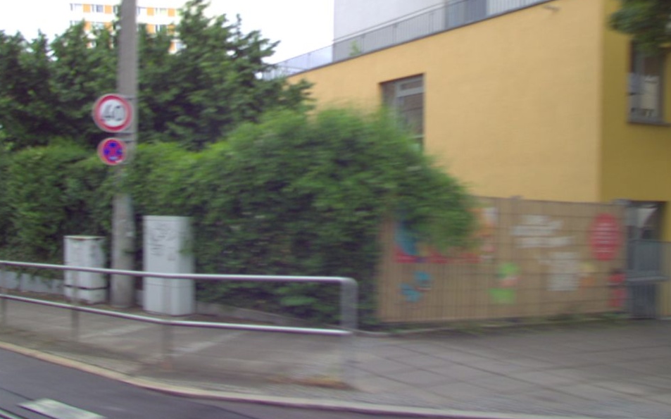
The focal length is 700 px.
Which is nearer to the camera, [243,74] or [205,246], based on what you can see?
[205,246]

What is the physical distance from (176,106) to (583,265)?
7243mm

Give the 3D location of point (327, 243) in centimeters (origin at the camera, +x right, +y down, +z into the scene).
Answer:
(-12, 41, 872)

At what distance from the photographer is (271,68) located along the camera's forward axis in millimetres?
14506

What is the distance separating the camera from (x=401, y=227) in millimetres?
8570

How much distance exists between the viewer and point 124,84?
12630 millimetres

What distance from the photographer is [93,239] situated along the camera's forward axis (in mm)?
11349

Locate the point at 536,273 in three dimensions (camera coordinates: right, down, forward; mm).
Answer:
(2728, 858, 9967)

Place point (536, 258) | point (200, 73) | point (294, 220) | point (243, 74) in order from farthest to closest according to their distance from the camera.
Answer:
point (243, 74) → point (200, 73) → point (536, 258) → point (294, 220)

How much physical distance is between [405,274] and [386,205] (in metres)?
0.93

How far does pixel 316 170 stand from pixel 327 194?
1.11ft

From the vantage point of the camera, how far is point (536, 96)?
15804 mm

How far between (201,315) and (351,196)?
3052mm

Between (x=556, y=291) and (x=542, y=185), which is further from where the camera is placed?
(x=542, y=185)

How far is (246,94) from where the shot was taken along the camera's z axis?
13.4 metres

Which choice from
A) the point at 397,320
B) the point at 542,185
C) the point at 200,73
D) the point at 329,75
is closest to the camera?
the point at 397,320

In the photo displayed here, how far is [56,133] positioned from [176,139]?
9.62 ft

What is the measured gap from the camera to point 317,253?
871 cm

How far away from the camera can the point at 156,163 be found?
35.4ft

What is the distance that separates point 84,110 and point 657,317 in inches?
405

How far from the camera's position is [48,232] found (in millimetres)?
12885

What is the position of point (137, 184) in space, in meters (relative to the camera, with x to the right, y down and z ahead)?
(-3.12, -0.39, 10.82)

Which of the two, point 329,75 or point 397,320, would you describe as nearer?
point 397,320
